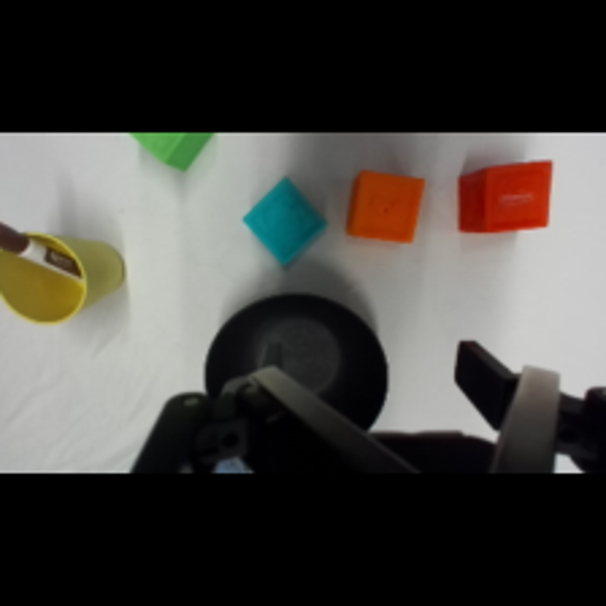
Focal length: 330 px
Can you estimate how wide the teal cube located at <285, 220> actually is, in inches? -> 2.1 inches
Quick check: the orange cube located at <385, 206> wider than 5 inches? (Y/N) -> N
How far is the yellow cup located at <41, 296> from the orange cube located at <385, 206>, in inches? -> 12.7 inches
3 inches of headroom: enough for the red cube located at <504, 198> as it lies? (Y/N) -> Y
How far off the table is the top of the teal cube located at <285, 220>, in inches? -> 1.9 inches
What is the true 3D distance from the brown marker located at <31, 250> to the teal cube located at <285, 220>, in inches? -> 8.1 inches
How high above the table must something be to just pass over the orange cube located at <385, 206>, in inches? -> 1.9 inches
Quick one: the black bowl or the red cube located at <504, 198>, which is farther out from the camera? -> the black bowl
